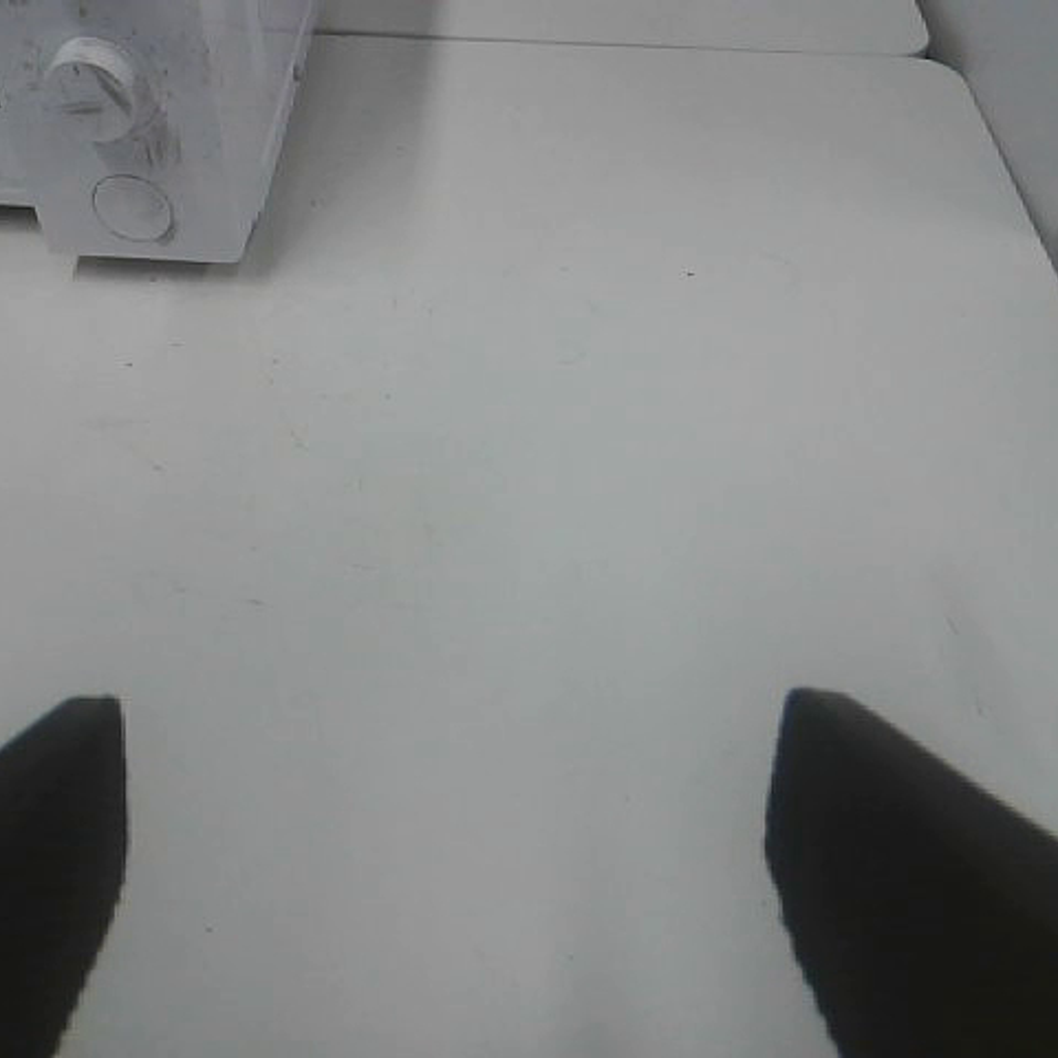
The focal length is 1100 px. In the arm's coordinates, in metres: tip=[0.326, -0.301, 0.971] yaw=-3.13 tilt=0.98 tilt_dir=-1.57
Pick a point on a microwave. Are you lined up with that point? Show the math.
Microwave: at (128, 120)
Where the gripper would land if it went straight down: below the picture
Gap right in the picture ~ -0.121 m
Gap up in the picture ~ 0.337 m
Picture right, in the arm's axes = (cos(yaw), sin(yaw)) = (cos(-3.13), sin(-3.13)) = (-1.000, -0.012)
Picture up, in the arm's axes = (-sin(yaw), cos(yaw)) = (0.012, -1.000)
Move = gap right * picture right + gap up * picture up = -0.121 * (-1.000, -0.012) + 0.337 * (0.012, -1.000) = (0.125, -0.336) m
Goal = tip + move = (0.326, -0.301) + (0.125, -0.336) = (0.451, -0.637) m
Distance to move = sqrt(0.125**2 + (-0.336)**2) = 0.358 m
Lined up (within 0.02 m)? 0.358 >= 0.02, so no
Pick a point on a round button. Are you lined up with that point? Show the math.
Round button: at (133, 208)
Where the gripper would land if it went straight down: below the picture
Gap right in the picture ~ -0.133 m
Gap up in the picture ~ 0.350 m
Picture right, in the arm's axes = (cos(yaw), sin(yaw)) = (cos(-3.13), sin(-3.13)) = (-1.000, -0.012)
Picture up, in the arm's axes = (-sin(yaw), cos(yaw)) = (0.012, -1.000)
Move = gap right * picture right + gap up * picture up = -0.133 * (-1.000, -0.012) + 0.350 * (0.012, -1.000) = (0.137, -0.348) m
Goal = tip + move = (0.326, -0.301) + (0.137, -0.348) = (0.463, -0.649) m
Distance to move = sqrt(0.137**2 + (-0.348)**2) = 0.374 m
Lined up (within 0.02 m)? 0.374 >= 0.02, so no
